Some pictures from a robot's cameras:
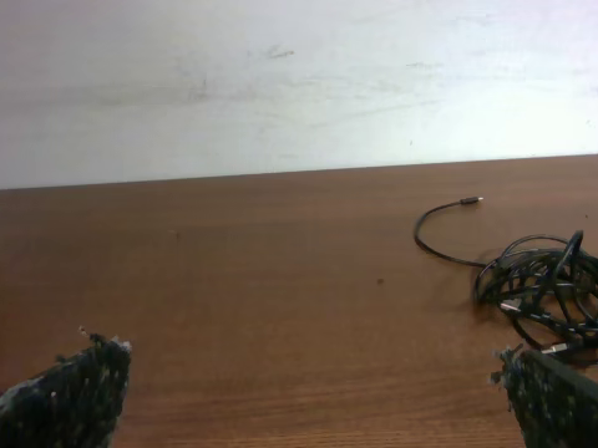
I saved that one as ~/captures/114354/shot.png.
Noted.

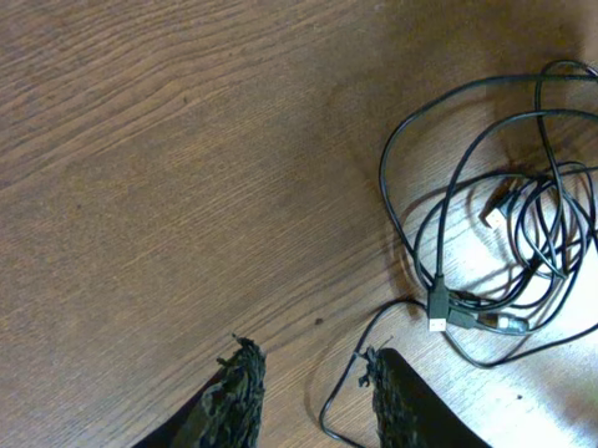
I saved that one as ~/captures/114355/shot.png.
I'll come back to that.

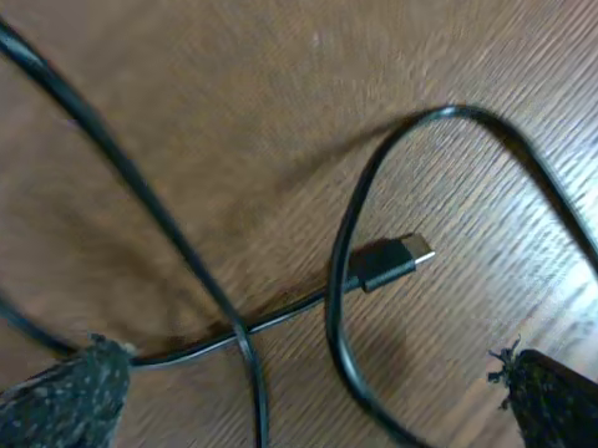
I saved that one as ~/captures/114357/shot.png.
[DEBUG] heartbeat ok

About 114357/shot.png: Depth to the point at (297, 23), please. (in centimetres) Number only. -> 12.0
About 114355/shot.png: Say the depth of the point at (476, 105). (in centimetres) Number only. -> 29.4
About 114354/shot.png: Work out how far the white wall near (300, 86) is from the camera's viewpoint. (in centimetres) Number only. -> 57.0
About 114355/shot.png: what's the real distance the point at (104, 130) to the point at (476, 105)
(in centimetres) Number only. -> 25.2
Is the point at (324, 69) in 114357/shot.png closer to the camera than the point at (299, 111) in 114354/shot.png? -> yes
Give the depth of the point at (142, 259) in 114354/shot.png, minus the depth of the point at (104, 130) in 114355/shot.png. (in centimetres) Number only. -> 22.0
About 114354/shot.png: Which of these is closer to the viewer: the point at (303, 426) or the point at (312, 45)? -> point at (303, 426)
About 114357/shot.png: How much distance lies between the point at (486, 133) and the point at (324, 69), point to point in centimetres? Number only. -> 5.3
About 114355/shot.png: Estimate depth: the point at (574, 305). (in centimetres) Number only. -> 34.2
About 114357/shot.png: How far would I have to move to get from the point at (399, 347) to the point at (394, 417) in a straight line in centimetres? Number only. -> 2.1
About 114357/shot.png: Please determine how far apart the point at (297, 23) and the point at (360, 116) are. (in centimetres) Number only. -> 3.3
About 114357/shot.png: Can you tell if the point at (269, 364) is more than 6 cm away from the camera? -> yes
